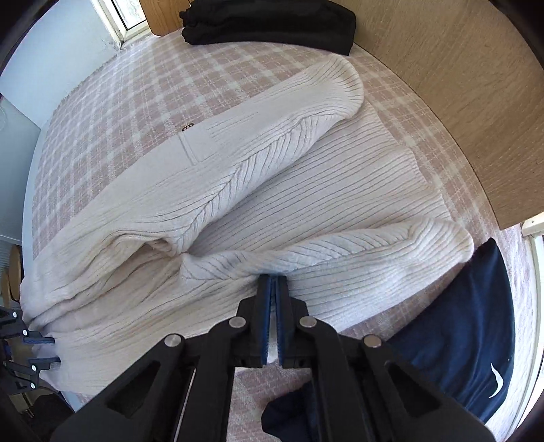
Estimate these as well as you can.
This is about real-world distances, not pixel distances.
Quick check: how far is the spot at pixel (406,241) from the spot at pixel (366,207)? 0.051 m
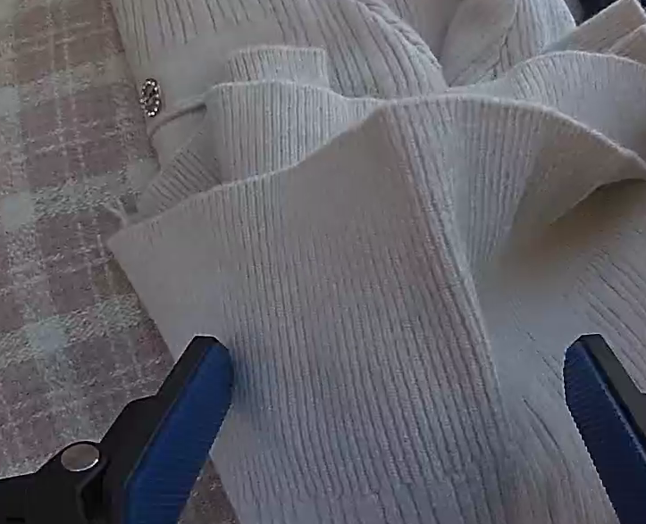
Quick check: how far is the spot at pixel (256,257) from the spot at pixel (177,167)? 0.052 m
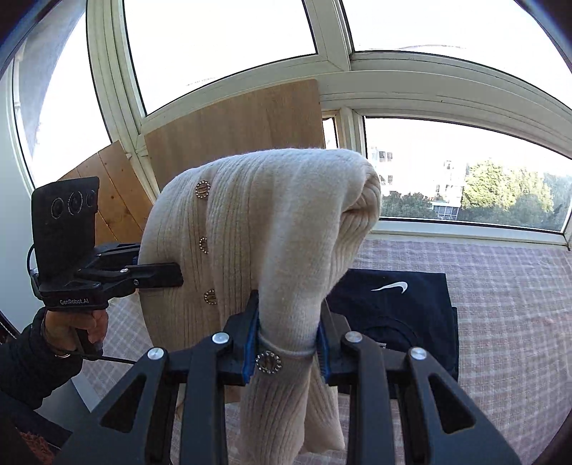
Quick check: how far is the spot at pixel (134,185) from the spot at pixel (153,150)? 0.148 m
